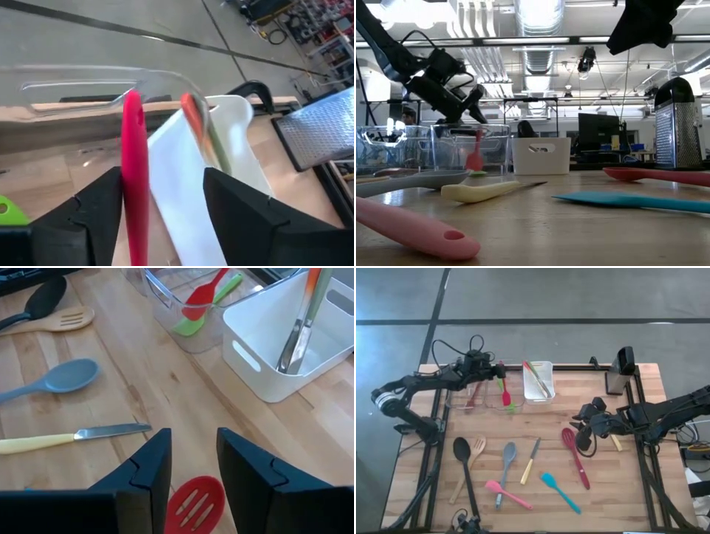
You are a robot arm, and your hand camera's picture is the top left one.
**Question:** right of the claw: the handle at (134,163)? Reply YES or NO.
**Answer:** NO.

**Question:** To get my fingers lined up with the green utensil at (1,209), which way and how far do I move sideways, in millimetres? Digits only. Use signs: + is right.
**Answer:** -106

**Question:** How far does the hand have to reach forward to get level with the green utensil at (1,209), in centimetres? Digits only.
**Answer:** 3.7

